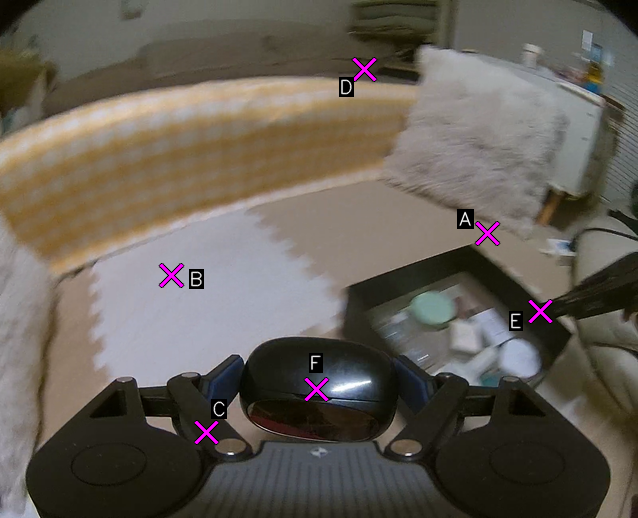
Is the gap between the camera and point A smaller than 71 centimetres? Yes
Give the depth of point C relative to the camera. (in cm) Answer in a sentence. The estimated depth of point C from the camera is 6.5 centimetres.
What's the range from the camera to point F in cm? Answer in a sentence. Point F appears at a camera distance of 11.3 centimetres.
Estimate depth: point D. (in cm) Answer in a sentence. From where the picture was taken, point D is about 151.6 centimetres away.
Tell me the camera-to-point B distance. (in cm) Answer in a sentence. The depth of point B is 36.7 centimetres.
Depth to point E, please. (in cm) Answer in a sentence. Point E appears at a camera distance of 26.4 centimetres.
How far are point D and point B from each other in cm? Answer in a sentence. Between point D and point B, the distance is 188.4 centimetres.
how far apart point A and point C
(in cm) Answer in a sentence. Measured in 3D, the distance from point A to point C is 58.1 centimetres.
